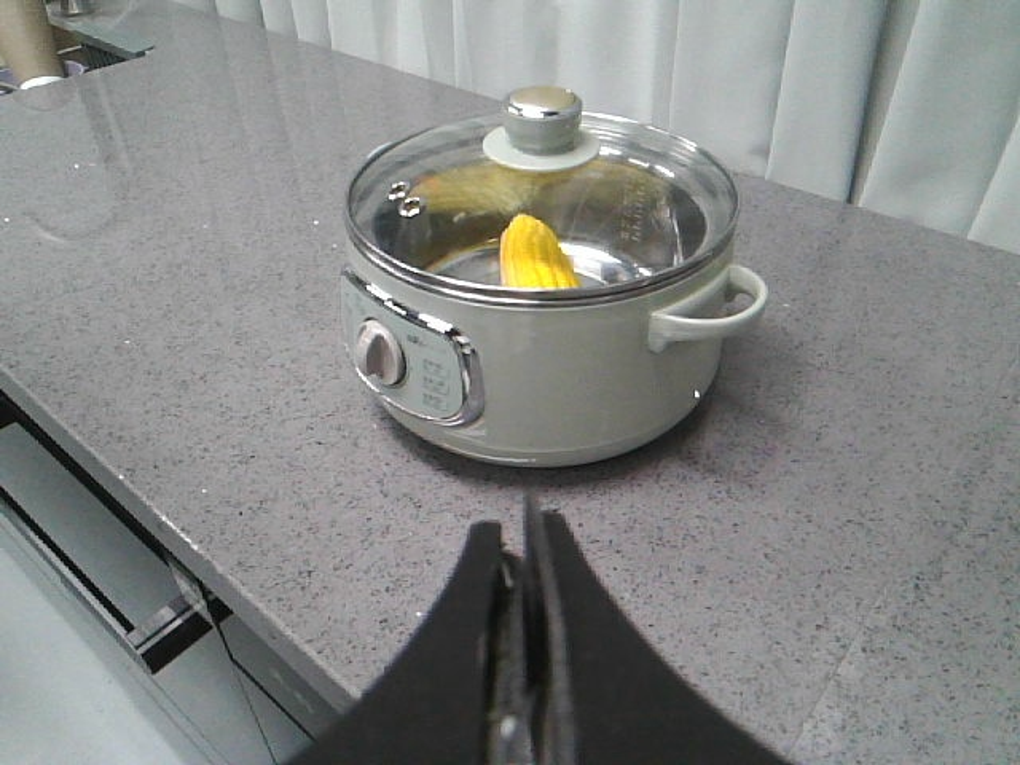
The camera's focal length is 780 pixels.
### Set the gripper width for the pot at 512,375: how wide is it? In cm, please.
Just about 23.5 cm.

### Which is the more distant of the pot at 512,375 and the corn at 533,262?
The corn is more distant.

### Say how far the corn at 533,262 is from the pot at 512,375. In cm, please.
11.6 cm

